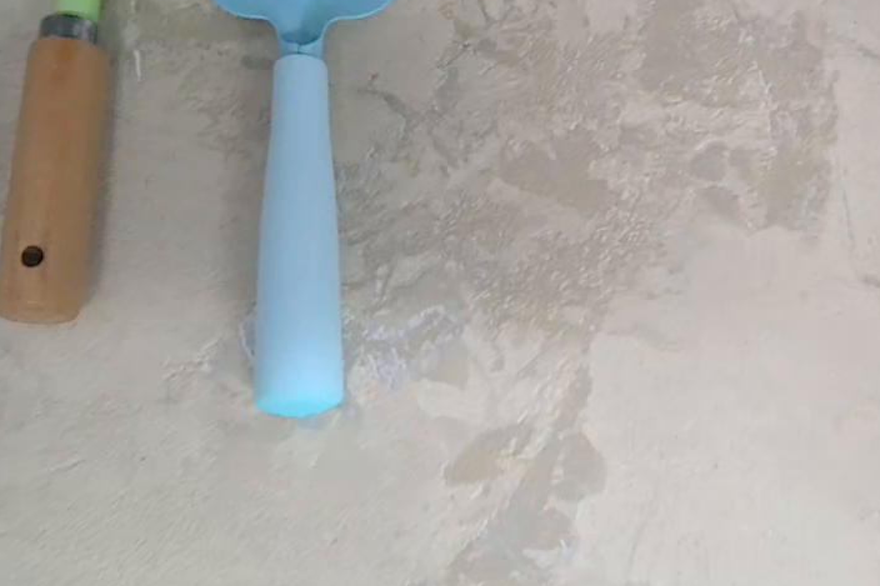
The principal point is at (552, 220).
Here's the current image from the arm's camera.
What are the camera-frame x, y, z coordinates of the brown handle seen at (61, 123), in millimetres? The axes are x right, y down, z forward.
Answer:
(-138, -24, 251)
